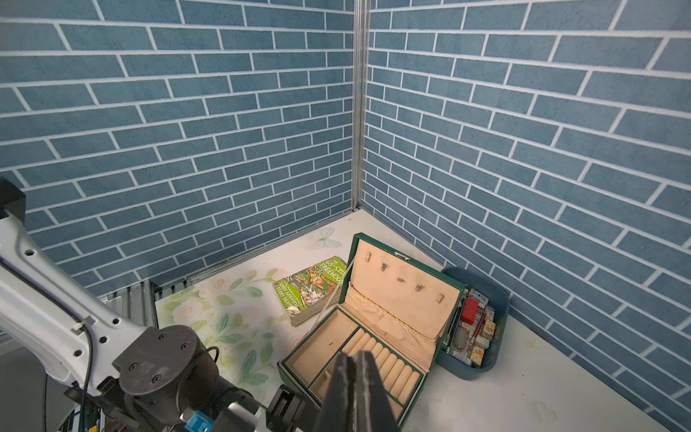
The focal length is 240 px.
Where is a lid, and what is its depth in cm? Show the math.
Position in the image: (399, 296)
Edges: (345, 278), (445, 327)
Size in pixels = sqrt((445 - 345)**2 + (327 - 278)**2) = 111 px
Real size ~ 22.7 cm
Depth = focal length * real size / size in pixels = 240 * 22.7 / 111 = 49.1 cm
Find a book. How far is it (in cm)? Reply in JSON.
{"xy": [303, 290], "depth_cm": 62.8}
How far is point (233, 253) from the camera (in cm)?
80.6
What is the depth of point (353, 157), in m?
0.934
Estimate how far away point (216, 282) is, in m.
0.676
